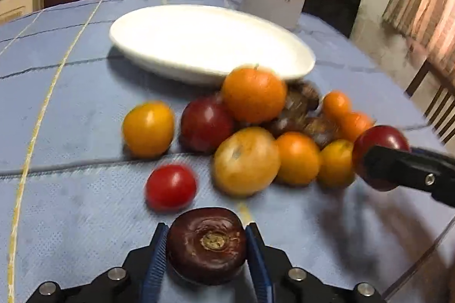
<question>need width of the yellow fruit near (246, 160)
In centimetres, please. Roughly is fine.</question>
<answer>It measures about 5 cm.</answer>
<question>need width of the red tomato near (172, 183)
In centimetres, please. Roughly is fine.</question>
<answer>It measures about 3 cm.</answer>
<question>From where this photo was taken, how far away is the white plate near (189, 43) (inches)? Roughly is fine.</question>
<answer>I'd estimate 11 in.</answer>
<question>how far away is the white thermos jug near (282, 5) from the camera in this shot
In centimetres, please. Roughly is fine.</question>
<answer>38 cm or so.</answer>
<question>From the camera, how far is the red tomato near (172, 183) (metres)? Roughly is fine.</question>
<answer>It's 0.13 m away.</answer>
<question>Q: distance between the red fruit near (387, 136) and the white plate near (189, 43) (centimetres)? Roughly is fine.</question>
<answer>27 cm or so.</answer>
